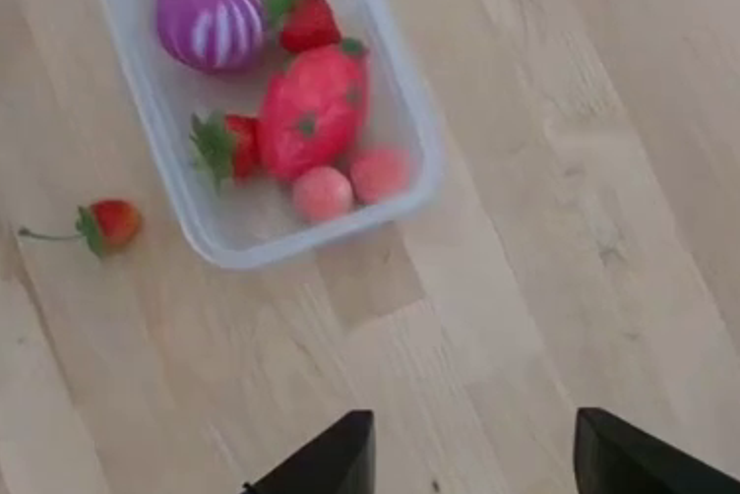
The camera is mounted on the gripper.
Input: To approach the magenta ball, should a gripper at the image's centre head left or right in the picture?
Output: left
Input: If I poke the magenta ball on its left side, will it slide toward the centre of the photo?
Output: yes
